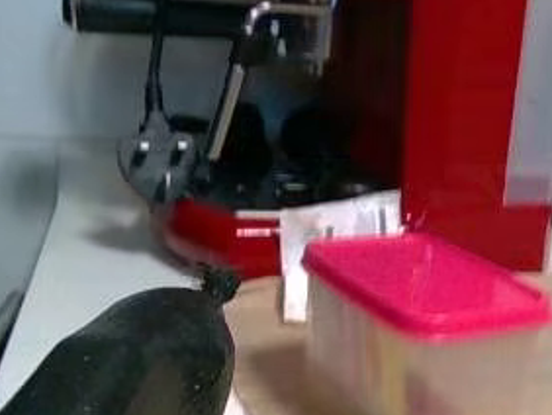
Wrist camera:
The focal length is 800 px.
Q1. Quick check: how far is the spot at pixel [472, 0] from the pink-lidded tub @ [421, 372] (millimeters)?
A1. Approximately 269 mm.

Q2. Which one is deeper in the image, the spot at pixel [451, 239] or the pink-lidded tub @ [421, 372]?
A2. The spot at pixel [451, 239].

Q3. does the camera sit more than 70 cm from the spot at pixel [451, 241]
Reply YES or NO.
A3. NO.

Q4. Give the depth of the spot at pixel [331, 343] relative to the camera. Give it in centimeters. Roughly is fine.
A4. Approximately 29 cm.

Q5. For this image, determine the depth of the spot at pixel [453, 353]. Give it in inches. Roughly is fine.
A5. Approximately 10 in.

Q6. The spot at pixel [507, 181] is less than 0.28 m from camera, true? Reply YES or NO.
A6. NO.

